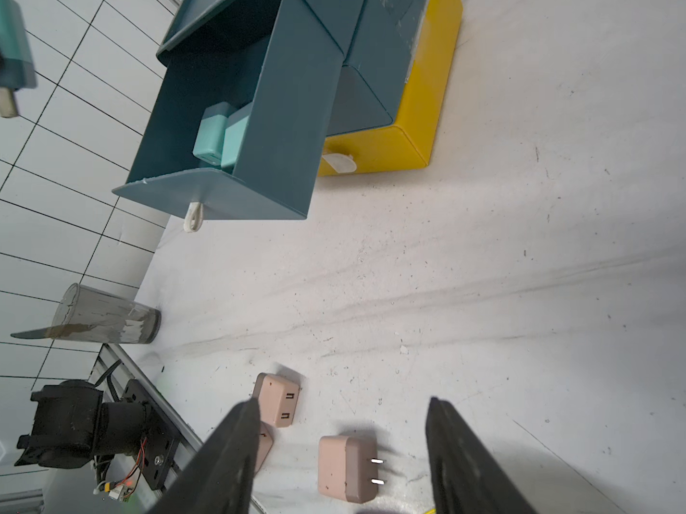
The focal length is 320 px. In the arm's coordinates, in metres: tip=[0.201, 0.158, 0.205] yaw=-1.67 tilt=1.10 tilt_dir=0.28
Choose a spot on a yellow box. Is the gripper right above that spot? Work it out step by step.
Yellow box: at (423, 96)
Going straight down, the gripper lands at: (500, 427)
Offset right in the image ≈ -0.002 m
Offset up in the image ≈ 0.268 m
Image right, in the arm's axes = (cos(yaw), sin(yaw)) = (cos(-1.67), sin(-1.67)) = (-0.099, -0.995)
Image up, in the arm's axes = (-sin(yaw), cos(yaw)) = (0.995, -0.099)
Move = offset right × image right + offset up × image up = -0.002 × (-0.099, -0.995) + 0.268 × (0.995, -0.099) = (0.267, -0.025) m
New position = tip + move = (0.201, 0.158) + (0.267, -0.025) = (0.468, 0.133) m
Distance to move = √(0.267² + (-0.025)²) = 0.268 m
Lined up (within 0.02 m)? 0.268 ≥ 0.02, so no
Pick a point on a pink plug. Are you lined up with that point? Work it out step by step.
Pink plug: at (344, 468)
Going straight down, the gripper lands at: (500, 427)
Offset right in the image ≈ -0.120 m
Offset up in the image ≈ -0.028 m
Image right, in the arm's axes = (cos(yaw), sin(yaw)) = (cos(-1.67), sin(-1.67)) = (-0.099, -0.995)
Image up, in the arm's axes = (-sin(yaw), cos(yaw)) = (0.995, -0.099)
Move = offset right × image right + offset up × image up = -0.120 × (-0.099, -0.995) + (-0.028) × (0.995, -0.099) = (-0.016, 0.122) m
New position = tip + move = (0.201, 0.158) + (-0.016, 0.122) = (0.185, 0.280) m
Distance to move = √((-0.016)² + 0.122²) = 0.123 m
Lined up (within 0.02 m)? 0.123 ≥ 0.02, so no
